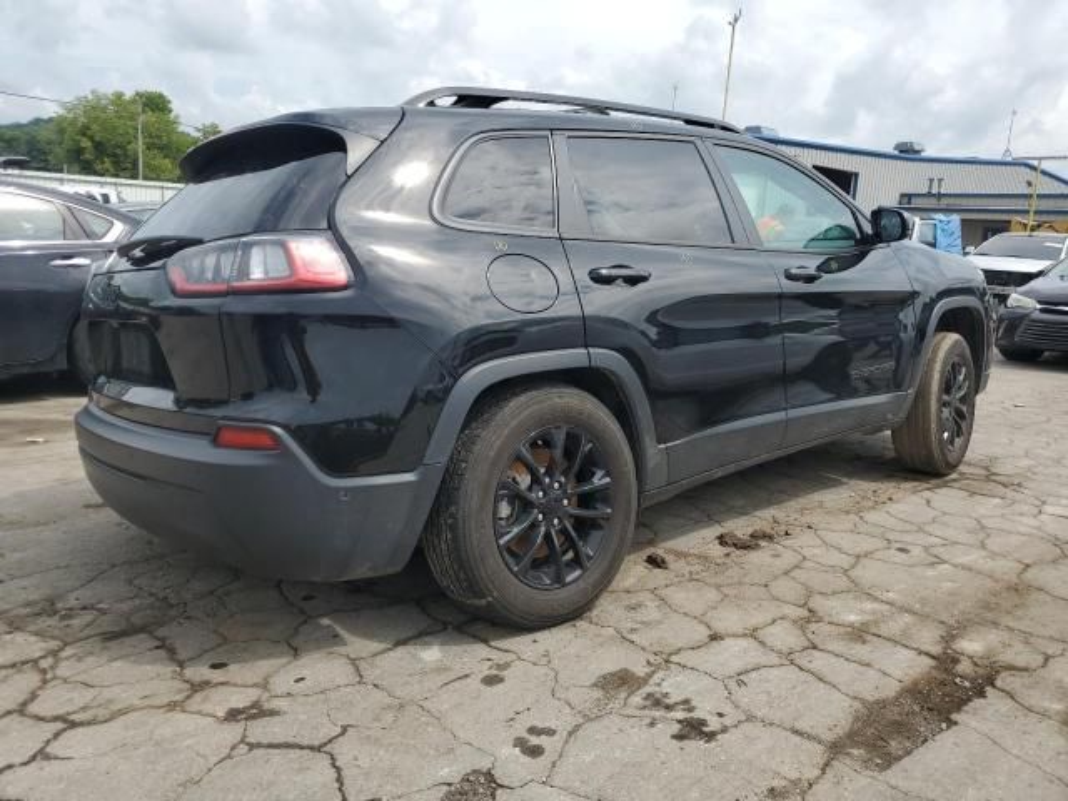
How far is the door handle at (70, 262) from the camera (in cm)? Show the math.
Endpoints: (50, 261), (92, 261)
Physical size ≈ 28.8 cm
Apparent size = 92 - 50 = 42 px
Focal length ≈ 860 px
Depth = focal length * physical size / apparent size = 860 * 28.8 / 42 = 589.7 cm
